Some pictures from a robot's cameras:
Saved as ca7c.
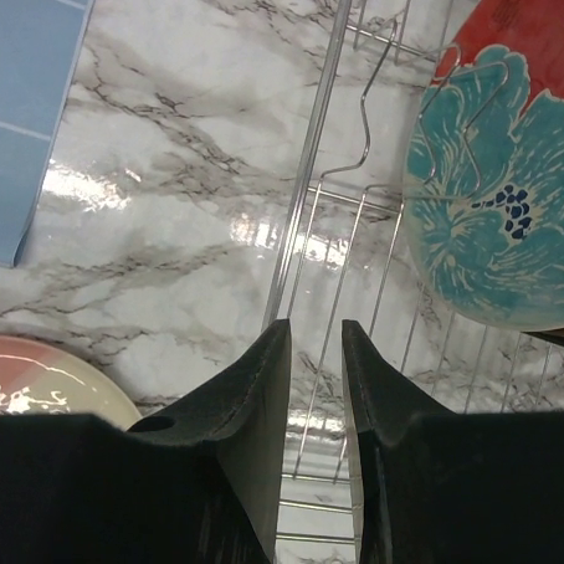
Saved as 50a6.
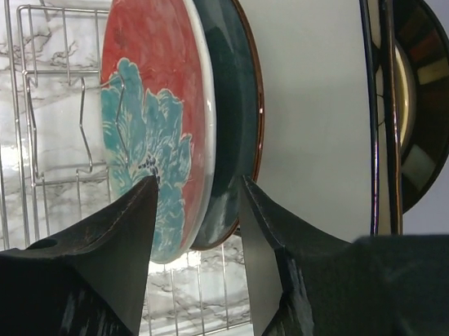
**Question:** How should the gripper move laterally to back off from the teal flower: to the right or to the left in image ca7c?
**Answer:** Left

